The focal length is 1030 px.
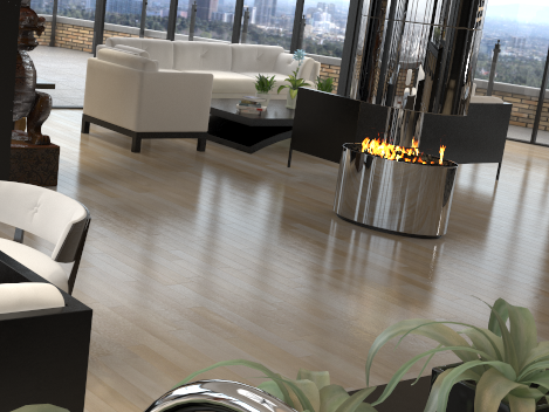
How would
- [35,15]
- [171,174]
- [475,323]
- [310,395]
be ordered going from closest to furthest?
[310,395], [475,323], [35,15], [171,174]

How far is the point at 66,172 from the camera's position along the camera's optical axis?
8.18m

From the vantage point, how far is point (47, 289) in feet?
9.29

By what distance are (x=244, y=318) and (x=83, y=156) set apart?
4.12m

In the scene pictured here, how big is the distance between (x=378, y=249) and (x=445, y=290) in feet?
2.79

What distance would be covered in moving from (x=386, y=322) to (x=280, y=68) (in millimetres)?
7712

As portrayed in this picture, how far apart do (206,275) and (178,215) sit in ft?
4.58

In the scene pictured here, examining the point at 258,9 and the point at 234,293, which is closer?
the point at 234,293

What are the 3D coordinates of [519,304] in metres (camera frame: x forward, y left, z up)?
(6.18, -1.41, -0.58)

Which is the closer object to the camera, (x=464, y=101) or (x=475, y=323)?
(x=475, y=323)

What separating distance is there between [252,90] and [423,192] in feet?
16.4

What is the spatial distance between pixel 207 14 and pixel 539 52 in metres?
4.11

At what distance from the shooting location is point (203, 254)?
6.33 metres

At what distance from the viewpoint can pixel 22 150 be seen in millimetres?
7391

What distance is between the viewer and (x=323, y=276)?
6209mm

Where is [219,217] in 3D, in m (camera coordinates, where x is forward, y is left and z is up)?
(7.36, 0.39, -0.08)

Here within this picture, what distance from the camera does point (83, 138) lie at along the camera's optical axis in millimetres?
9802

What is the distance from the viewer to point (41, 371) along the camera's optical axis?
9.10ft

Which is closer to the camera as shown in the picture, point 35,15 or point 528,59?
point 35,15

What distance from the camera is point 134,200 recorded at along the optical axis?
7.52 metres

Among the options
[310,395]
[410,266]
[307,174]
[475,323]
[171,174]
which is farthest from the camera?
[307,174]

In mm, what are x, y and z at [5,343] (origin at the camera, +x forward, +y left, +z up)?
(2676, 712, -365)

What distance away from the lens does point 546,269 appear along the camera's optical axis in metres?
7.09
